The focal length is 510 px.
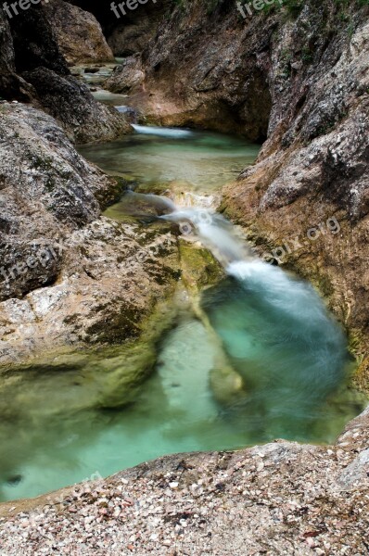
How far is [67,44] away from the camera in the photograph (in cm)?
2353

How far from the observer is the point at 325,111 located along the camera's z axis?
7543 millimetres

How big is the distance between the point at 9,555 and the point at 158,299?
392cm

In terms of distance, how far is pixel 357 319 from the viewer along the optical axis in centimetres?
607

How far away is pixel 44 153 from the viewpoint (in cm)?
748

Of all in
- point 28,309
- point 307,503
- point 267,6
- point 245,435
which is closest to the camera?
point 307,503

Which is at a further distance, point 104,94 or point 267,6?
point 104,94

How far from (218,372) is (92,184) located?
4.18 meters

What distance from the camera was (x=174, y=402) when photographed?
214 inches

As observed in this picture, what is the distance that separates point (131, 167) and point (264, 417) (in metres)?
6.98

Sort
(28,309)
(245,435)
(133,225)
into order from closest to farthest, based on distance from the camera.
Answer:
(245,435), (28,309), (133,225)

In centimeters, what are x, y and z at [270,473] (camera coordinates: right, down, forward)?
(61, 140, 365)

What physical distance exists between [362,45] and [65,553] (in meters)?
7.40

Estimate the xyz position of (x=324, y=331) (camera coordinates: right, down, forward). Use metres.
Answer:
(1.77, 0.68, 6.48)

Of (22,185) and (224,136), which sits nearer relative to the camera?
(22,185)

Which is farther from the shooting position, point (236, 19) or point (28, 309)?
point (236, 19)

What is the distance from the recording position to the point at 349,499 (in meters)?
3.29

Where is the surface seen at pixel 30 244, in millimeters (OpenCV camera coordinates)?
(-1934, -424, 6402)

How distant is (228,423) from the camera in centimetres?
516

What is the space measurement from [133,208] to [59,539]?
233 inches

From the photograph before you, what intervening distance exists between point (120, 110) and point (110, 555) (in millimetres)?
13996

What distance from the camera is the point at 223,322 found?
22.1 ft

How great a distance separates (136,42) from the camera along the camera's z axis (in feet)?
94.8
